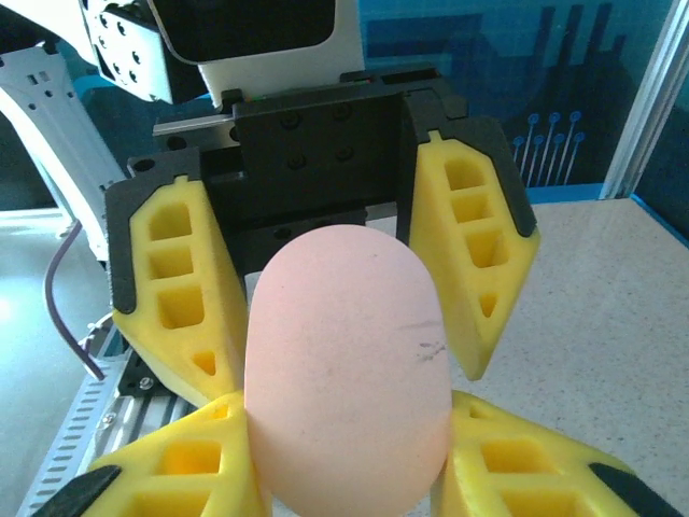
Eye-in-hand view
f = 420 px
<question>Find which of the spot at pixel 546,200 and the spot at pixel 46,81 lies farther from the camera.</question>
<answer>The spot at pixel 546,200 is further.</answer>
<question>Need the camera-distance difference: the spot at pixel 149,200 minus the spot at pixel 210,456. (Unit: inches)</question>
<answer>Roughly 1.6 inches.</answer>
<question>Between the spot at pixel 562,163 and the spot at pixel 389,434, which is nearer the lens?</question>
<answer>The spot at pixel 389,434, by the look of it.</answer>
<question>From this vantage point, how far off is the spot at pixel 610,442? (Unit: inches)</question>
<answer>The spot at pixel 610,442 sits about 16.3 inches away.</answer>
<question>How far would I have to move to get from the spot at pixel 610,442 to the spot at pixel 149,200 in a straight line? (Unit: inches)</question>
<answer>Roughly 18.9 inches.</answer>
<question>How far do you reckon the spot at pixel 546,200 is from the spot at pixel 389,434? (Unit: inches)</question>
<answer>Around 32.3 inches.</answer>
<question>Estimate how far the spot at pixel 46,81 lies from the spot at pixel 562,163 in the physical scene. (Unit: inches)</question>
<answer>About 31.3 inches apart.</answer>
